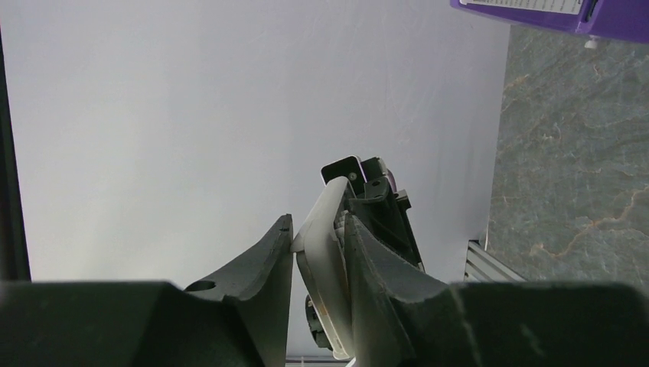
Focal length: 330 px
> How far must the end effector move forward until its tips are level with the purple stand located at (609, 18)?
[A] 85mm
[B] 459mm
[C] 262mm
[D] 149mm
C
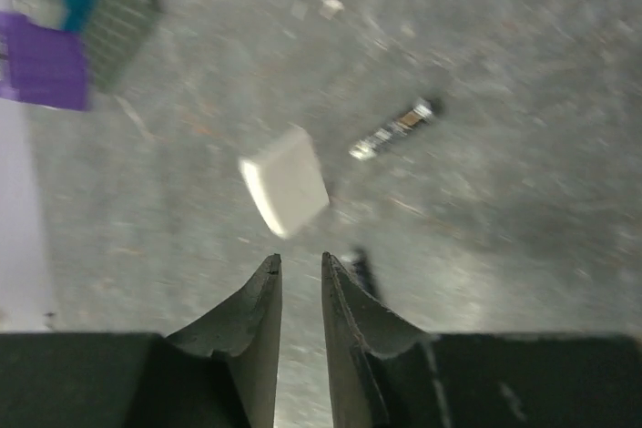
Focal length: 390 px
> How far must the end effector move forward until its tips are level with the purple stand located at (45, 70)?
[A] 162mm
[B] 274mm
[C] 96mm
B
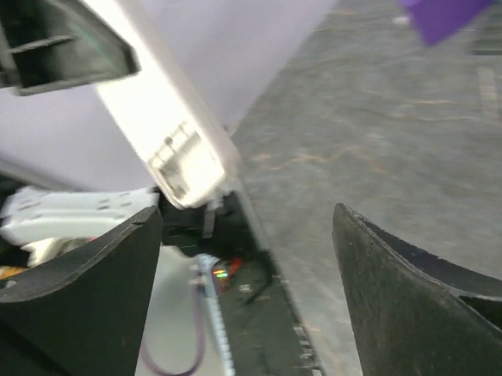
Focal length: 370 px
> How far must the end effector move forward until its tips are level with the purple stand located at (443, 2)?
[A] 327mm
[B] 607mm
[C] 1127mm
A
